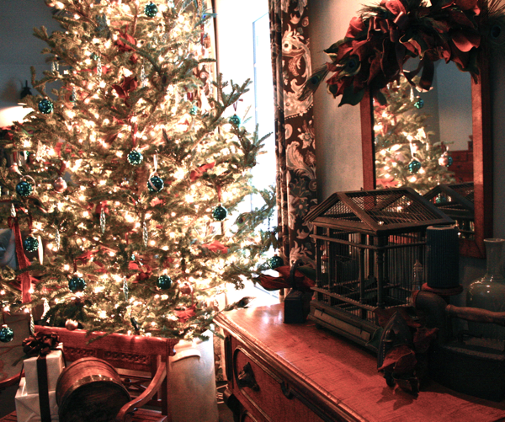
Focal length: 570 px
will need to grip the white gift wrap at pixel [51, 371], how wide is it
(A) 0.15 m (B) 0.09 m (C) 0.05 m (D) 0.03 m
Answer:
(A) 0.15 m
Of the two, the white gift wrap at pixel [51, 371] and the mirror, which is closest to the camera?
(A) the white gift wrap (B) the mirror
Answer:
(B) the mirror
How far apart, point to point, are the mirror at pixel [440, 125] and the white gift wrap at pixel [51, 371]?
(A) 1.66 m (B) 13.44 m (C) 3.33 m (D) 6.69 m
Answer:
(A) 1.66 m
